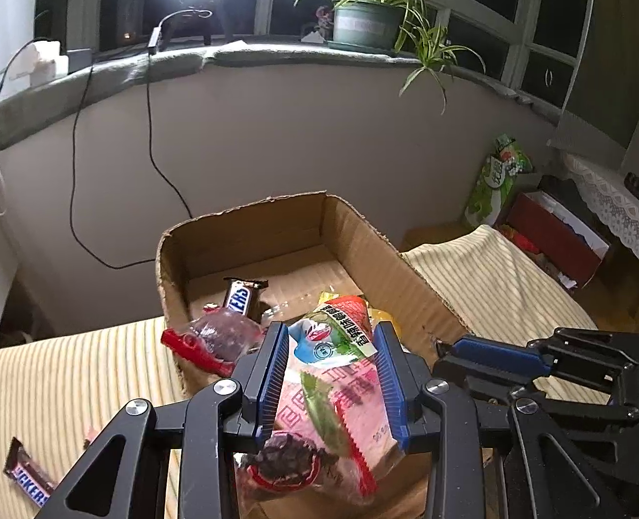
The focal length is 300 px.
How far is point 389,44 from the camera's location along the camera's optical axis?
0.477 meters

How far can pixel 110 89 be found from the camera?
31.7 centimetres

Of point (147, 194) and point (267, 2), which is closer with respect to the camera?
point (147, 194)

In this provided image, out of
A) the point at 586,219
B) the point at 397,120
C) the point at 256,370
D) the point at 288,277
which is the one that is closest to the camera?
the point at 256,370

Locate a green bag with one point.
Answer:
(496,181)

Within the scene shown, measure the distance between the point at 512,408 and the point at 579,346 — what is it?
0.108 m

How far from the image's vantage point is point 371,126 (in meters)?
0.549

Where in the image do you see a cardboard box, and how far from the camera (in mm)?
(371, 229), 258 mm

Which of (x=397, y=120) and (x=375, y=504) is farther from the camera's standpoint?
(x=397, y=120)

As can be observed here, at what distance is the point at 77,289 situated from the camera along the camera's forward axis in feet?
1.575

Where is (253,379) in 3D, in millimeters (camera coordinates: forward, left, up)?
(85, 20, -36)

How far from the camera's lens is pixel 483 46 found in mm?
1238

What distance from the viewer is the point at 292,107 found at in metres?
0.468

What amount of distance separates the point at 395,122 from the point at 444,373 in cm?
55.2

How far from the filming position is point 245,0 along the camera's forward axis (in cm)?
81.9

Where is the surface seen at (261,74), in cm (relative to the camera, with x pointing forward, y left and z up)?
(40.9, 9.5, 29.1)

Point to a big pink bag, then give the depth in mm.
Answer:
(362,412), 151 mm

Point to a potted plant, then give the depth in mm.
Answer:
(366, 18), 435 mm

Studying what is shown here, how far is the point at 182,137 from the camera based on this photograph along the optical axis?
1.385 ft

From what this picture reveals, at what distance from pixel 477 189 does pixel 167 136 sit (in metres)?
0.805

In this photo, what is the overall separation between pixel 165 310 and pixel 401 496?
19.9 cm
